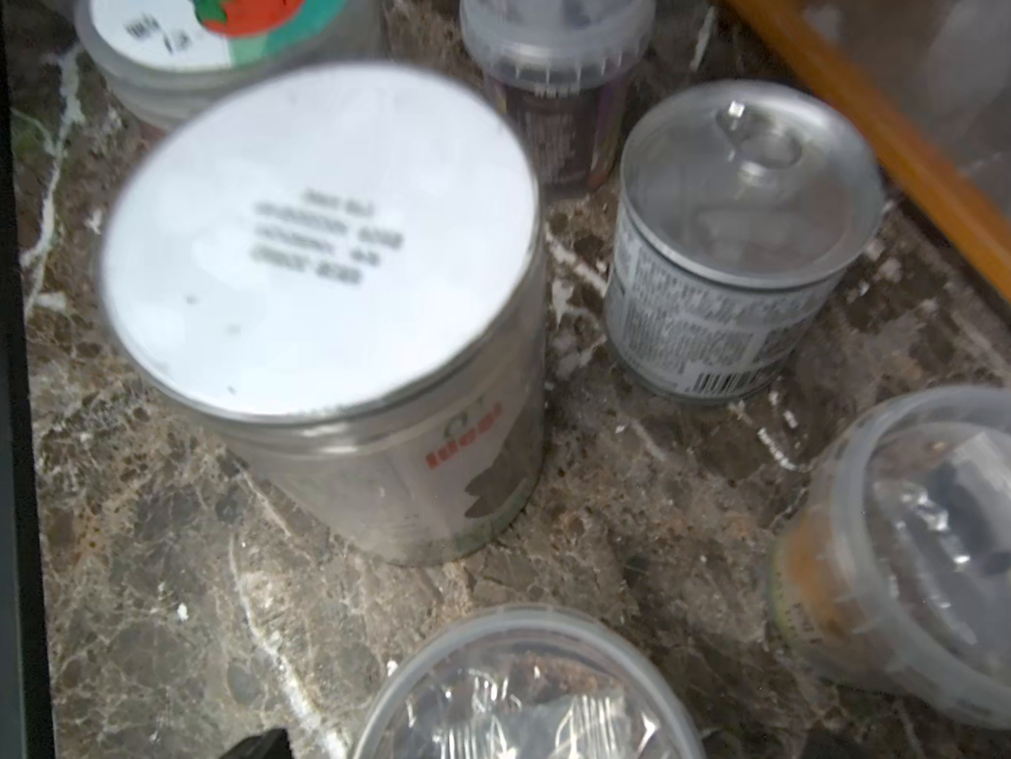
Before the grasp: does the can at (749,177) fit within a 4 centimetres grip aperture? no
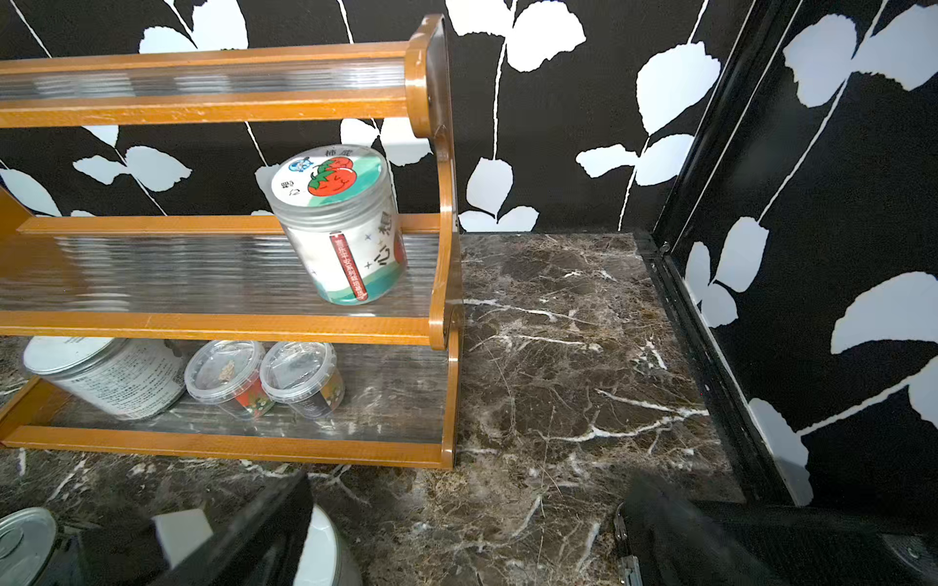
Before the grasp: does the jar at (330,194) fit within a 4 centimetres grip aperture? no
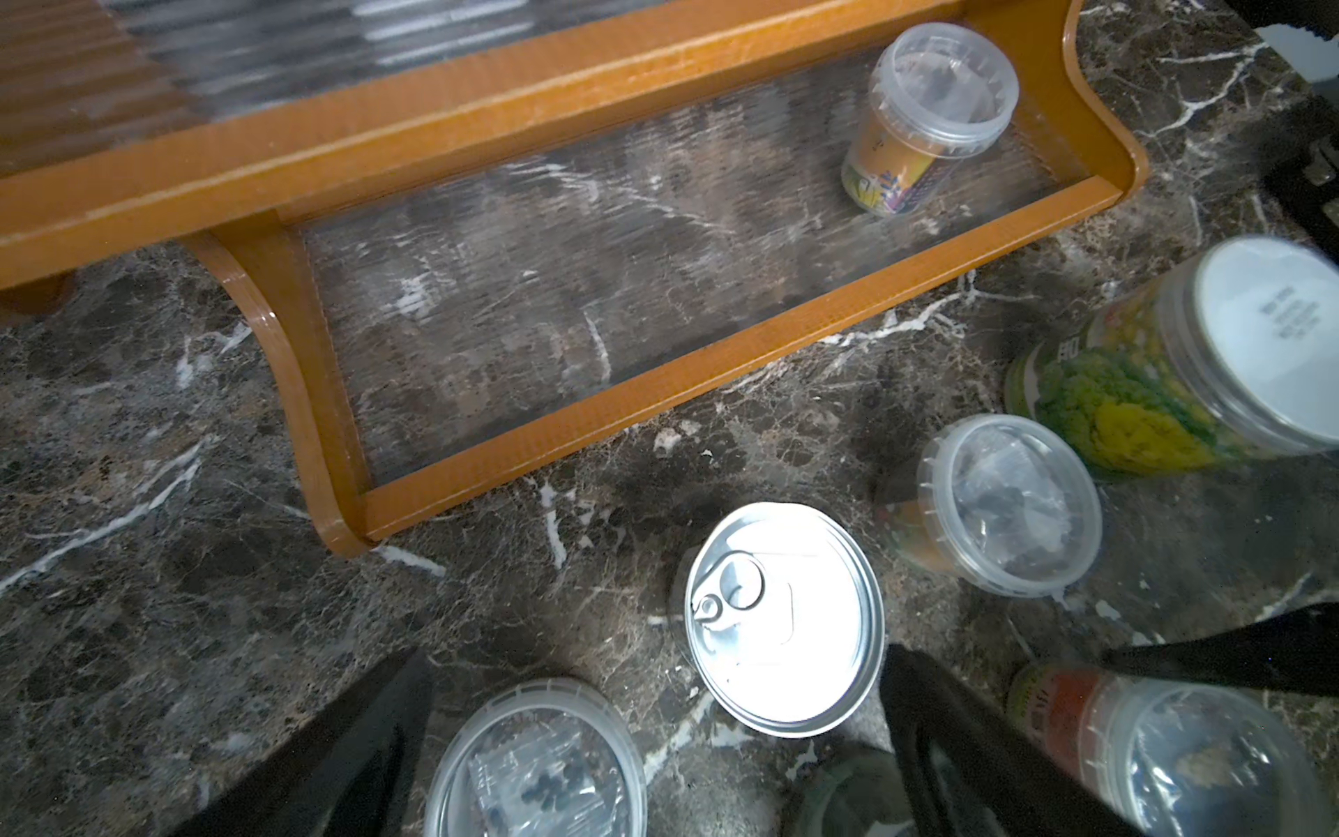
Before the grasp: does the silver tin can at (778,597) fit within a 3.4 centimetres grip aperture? no
